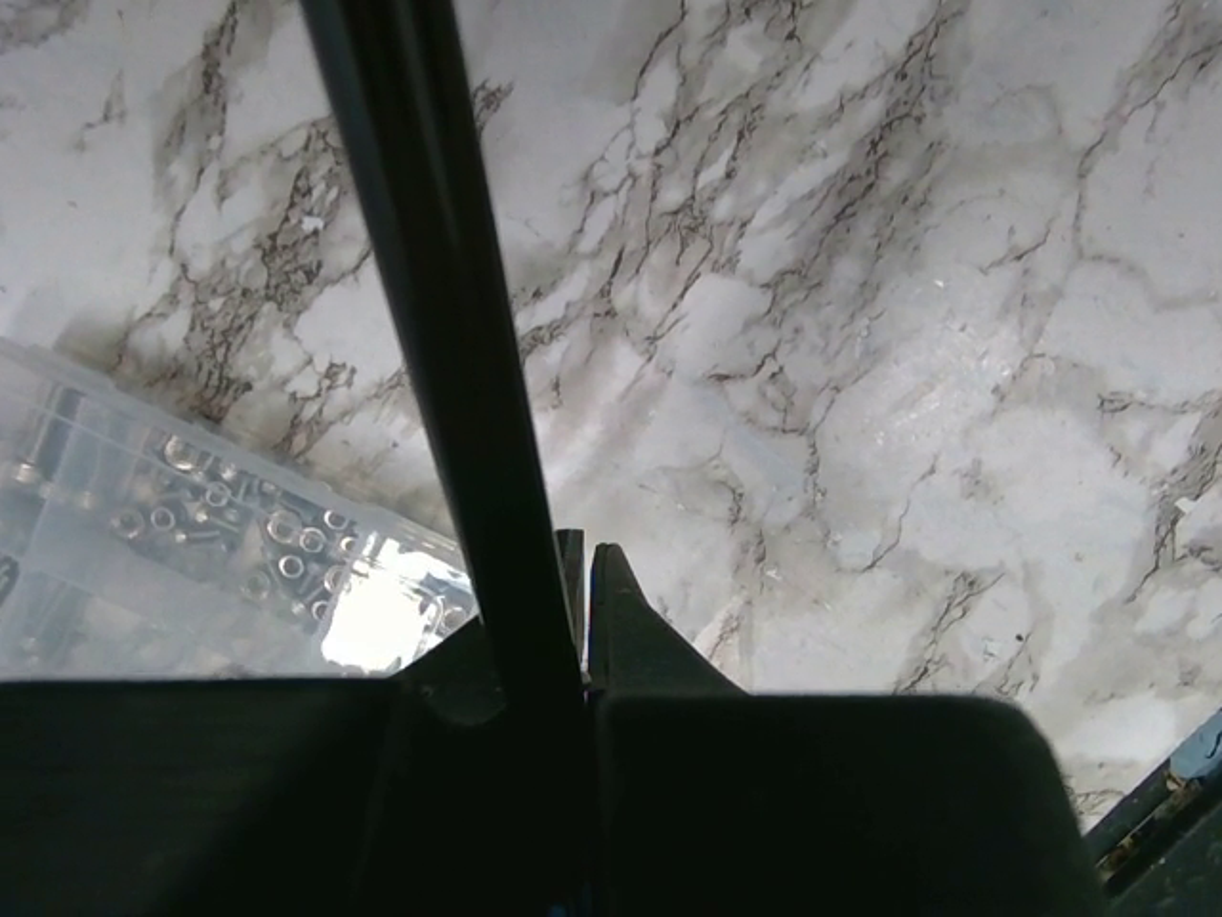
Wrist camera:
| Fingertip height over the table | 0.147 metres |
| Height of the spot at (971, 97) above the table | 0.000 metres |
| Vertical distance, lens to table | 0.293 metres |
